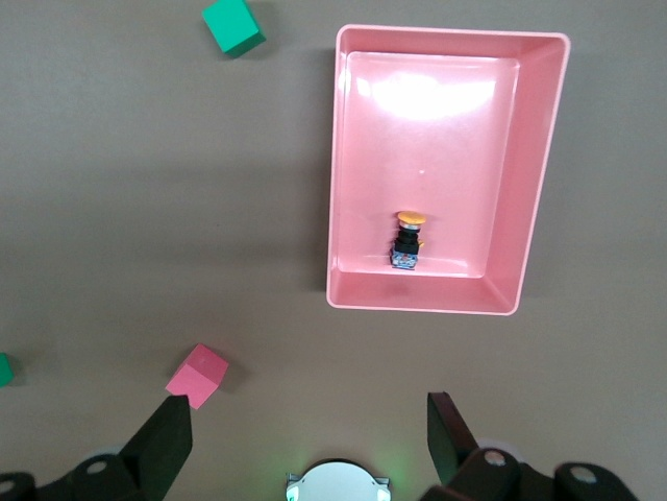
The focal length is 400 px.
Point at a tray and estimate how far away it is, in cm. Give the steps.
Location: (541, 168)
Endpoints: (441, 311), (453, 31)
Apparent size = sqrt((453 - 441)^2 + (311 - 31)^2) = 280 px
True size ≈ 32.5 cm
Depth = focal length * true size / apparent size = 400 * 32.5 / 280 = 46.4 cm
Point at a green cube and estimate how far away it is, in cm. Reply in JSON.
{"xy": [233, 25], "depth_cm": 46.0}
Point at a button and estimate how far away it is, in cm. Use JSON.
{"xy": [408, 240], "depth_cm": 55.7}
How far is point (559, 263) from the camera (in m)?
0.590
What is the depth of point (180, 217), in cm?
58.5
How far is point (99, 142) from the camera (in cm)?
55.3
